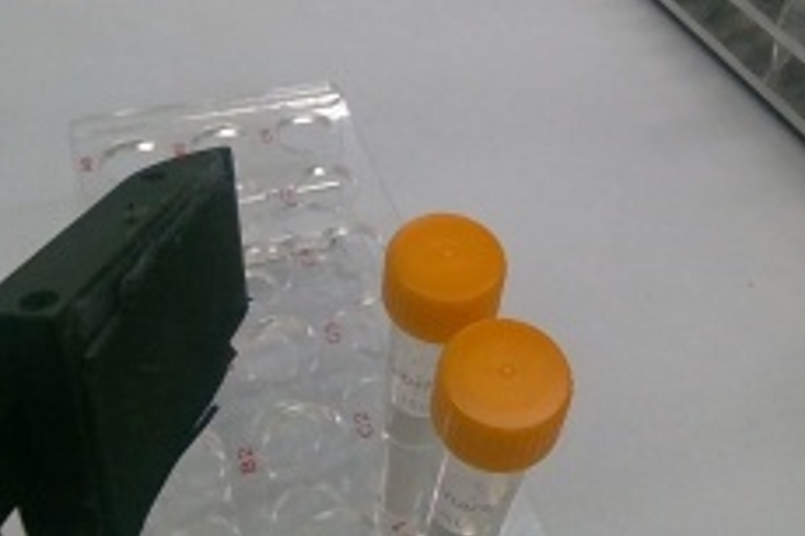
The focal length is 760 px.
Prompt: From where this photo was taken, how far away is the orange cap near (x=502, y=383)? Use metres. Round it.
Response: roughly 0.11 metres

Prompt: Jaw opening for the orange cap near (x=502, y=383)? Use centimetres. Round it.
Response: roughly 2 centimetres

